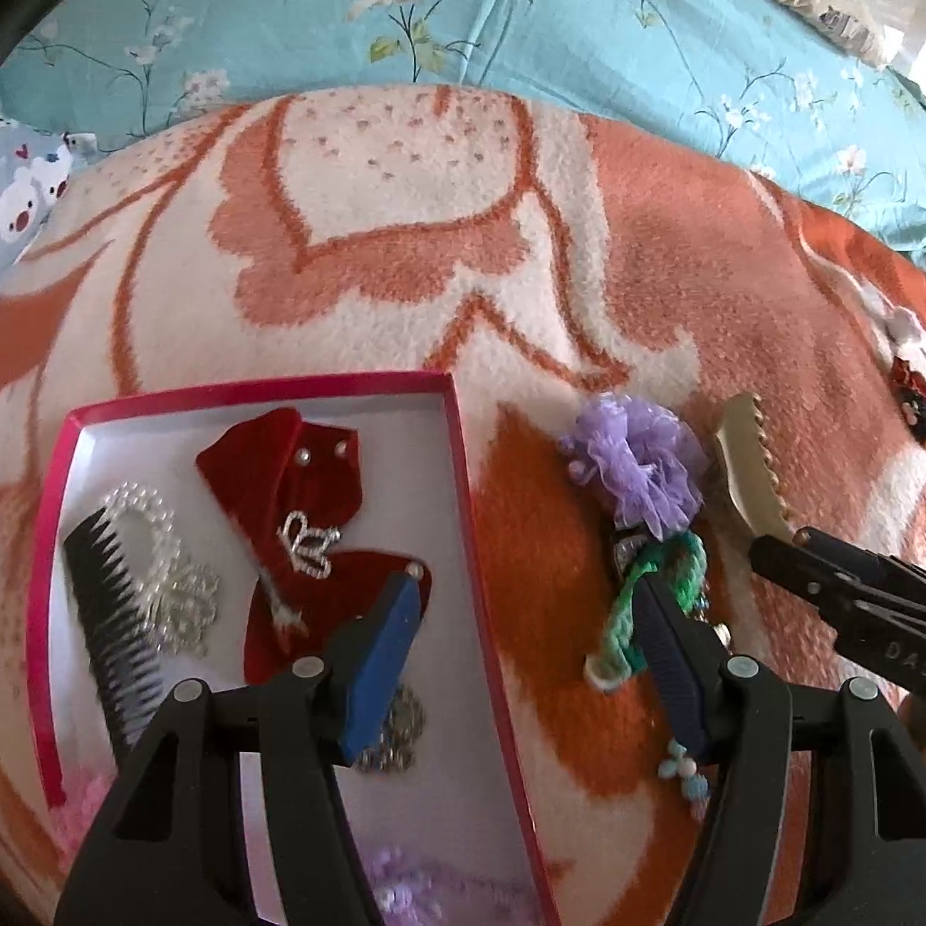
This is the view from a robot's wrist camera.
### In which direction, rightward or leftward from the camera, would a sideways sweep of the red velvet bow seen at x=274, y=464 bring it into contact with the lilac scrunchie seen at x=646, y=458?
rightward

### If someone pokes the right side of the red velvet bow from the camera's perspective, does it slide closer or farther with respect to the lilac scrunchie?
farther

